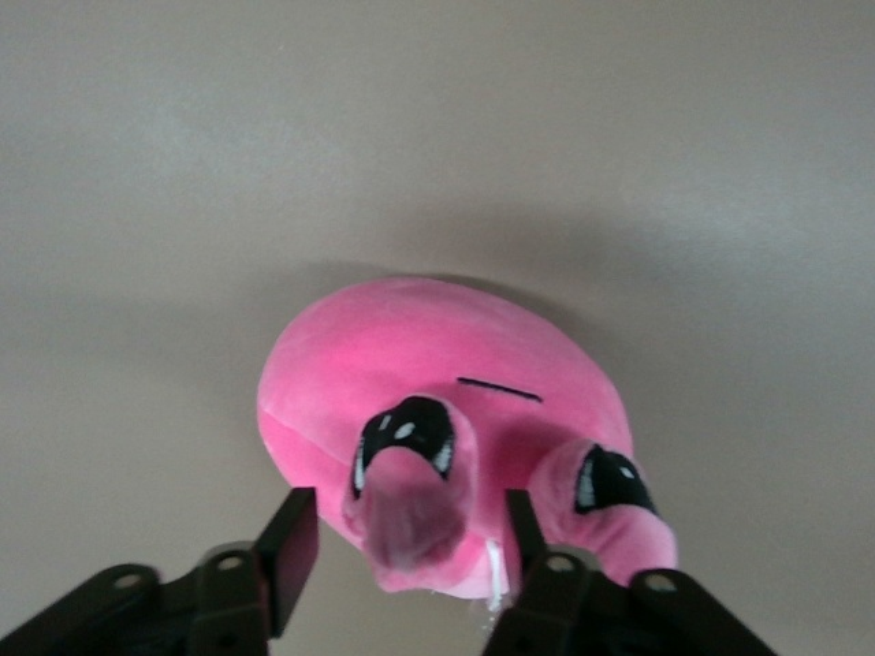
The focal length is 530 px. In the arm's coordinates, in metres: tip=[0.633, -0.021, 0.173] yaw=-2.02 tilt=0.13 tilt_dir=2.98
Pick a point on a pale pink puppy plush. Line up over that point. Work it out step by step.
Pale pink puppy plush: pixel (439, 429)
Where the gripper would land: (408, 534)
Offset right in the picture ≈ 0.011 m
Offset up in the picture ≈ 0.028 m
Picture right, in the arm's axes = (cos(yaw), sin(yaw)) = (cos(-2.02), sin(-2.02)) = (-0.434, -0.901)
Picture up, in the arm's axes = (-sin(yaw), cos(yaw)) = (0.901, -0.434)
Move = offset right · picture right + offset up · picture up = 0.011 · (-0.434, -0.901) + 0.028 · (0.901, -0.434) = (0.020, -0.022) m
Goal = tip + move = (0.633, -0.021) + (0.020, -0.022) = (0.653, -0.043) m
Distance to move = √(0.020² + (-0.022)²) = 0.030 m
Lined up to begin with (within 0.02 m)? 0.030 ≥ 0.02, so no
